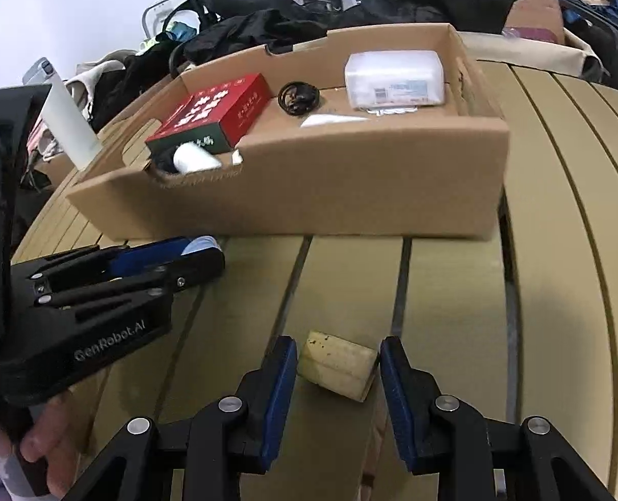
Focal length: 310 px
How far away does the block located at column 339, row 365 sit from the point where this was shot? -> That's 11.5 centimetres.
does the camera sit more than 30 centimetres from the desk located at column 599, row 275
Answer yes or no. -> No.
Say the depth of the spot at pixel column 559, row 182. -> 15.9 centimetres from the camera.
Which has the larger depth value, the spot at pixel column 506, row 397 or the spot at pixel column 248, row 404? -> The spot at pixel column 506, row 397 is more distant.
